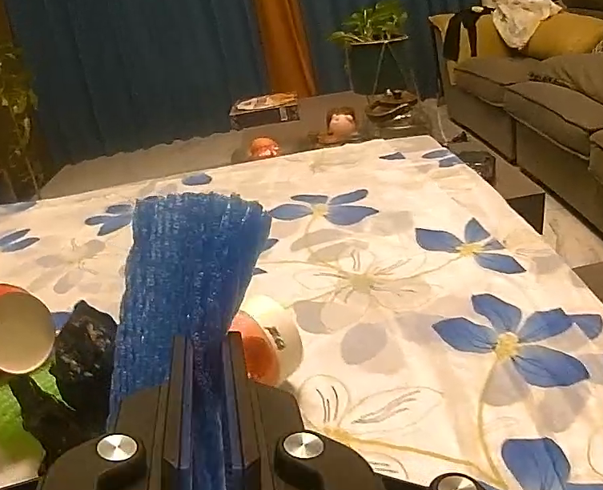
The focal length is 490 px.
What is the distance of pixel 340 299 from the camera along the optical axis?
0.353 m

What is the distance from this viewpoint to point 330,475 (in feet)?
0.241

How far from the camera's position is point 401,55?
1319mm

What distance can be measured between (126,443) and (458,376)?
0.759ft

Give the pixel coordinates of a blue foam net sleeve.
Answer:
(189, 269)

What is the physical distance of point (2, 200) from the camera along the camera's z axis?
197.0cm

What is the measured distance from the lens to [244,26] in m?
3.058

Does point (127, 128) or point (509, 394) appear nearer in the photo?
point (509, 394)

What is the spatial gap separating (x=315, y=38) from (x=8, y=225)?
9.638 ft

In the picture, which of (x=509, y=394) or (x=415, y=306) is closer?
(x=509, y=394)

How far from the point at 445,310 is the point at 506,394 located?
8.5cm

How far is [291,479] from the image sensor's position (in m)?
0.077

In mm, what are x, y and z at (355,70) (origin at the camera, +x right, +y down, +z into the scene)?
(169, -494, 1363)

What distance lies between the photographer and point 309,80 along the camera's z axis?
10.656 ft

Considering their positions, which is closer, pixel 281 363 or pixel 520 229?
pixel 281 363

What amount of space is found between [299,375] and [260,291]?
100 millimetres

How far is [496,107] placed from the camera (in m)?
2.084

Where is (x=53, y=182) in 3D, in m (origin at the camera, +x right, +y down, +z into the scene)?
(-1.644, -0.423, 3.002)
